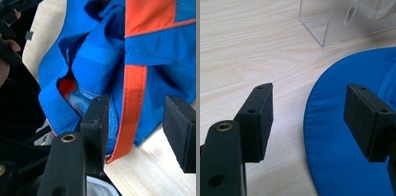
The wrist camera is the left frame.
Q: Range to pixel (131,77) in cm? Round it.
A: ~12 cm
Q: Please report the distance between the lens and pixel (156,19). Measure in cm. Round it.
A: ~11 cm
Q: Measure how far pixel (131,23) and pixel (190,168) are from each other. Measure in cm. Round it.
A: ~9 cm
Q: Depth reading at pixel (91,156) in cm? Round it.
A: ~8 cm
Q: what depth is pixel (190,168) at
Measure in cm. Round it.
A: ~7 cm
